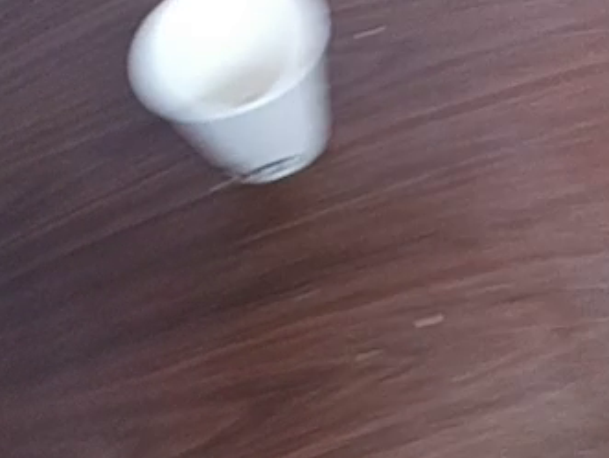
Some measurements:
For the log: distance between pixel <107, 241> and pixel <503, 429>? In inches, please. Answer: About 10.6 in.
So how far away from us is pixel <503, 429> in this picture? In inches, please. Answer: 12.4 in.
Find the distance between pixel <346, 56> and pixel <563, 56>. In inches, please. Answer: Approximately 5.8 in.
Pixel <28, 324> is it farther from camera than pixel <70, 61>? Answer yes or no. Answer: No.
